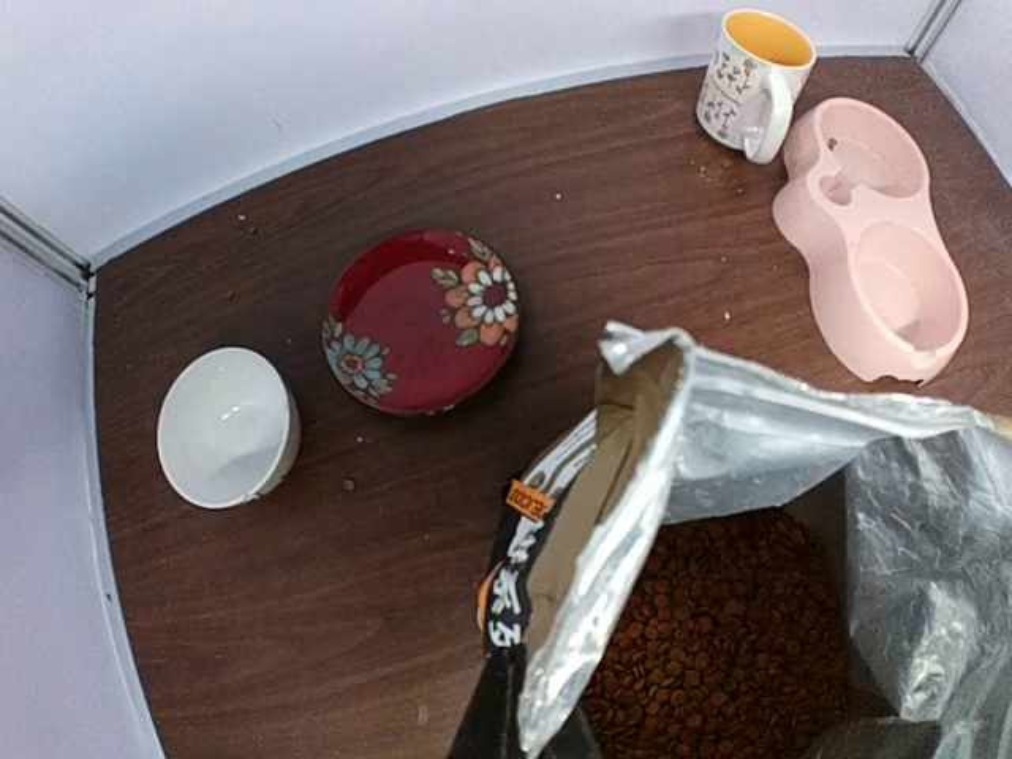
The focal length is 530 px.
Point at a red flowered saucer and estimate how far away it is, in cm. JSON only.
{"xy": [422, 312], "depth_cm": 41.5}
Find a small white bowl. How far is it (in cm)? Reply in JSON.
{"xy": [230, 415], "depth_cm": 38.0}
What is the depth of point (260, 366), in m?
0.352
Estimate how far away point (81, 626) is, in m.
0.349
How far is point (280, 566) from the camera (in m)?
0.371
